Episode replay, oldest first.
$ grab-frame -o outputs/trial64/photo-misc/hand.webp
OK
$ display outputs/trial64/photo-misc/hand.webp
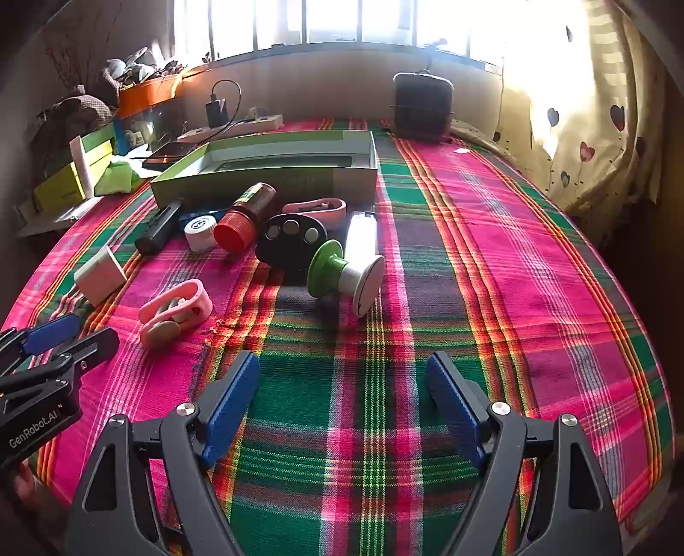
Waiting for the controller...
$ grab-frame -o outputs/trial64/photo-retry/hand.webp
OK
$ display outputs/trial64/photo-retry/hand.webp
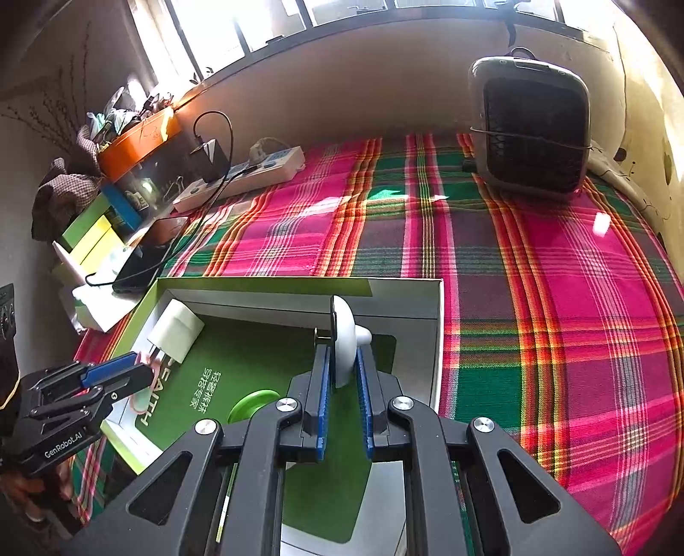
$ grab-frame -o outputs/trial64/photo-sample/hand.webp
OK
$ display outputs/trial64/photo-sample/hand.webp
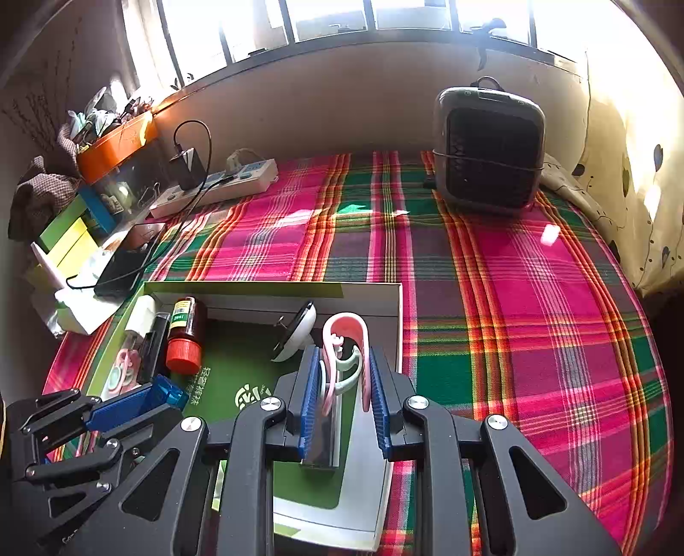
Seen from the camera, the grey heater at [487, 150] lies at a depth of 19.7 cm.
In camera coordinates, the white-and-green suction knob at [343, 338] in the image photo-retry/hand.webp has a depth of 10.9 cm.
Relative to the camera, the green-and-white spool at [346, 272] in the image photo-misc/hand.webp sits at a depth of 13.1 cm.
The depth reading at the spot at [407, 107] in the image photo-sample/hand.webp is 35.1 cm.
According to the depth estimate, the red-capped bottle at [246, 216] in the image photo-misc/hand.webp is 17.1 cm from the camera.
